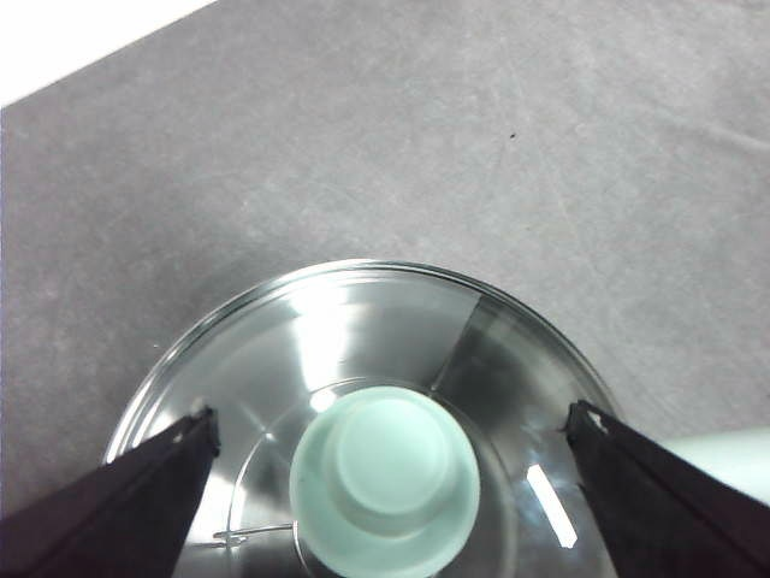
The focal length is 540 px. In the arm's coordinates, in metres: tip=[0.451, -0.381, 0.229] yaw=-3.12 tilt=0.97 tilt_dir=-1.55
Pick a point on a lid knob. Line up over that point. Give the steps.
Lid knob: at (385, 483)
Spot straight below the gripper: (398, 430)
Error right in the picture ≈ -0.003 m
Error up in the picture ≈ -0.011 m
Picture right, in the arm's axes = (cos(yaw), sin(yaw)) = (cos(-3.12), sin(-3.12)) = (-1.000, -0.022)
Picture up, in the arm's axes = (-sin(yaw), cos(yaw)) = (0.022, -1.000)
Move = error right × picture right + error up × picture up = -0.003 × (-1.000, -0.022) + (-0.011) × (0.022, -1.000) = (0.003, 0.011) m
New position = tip + move = (0.451, -0.381) + (0.003, 0.011) = (0.454, -0.370) m
Length of the move = √(0.003² + 0.011²) = 0.011 m
Lined up before the move (within 0.02 m)? 0.011 < 0.02, so yes
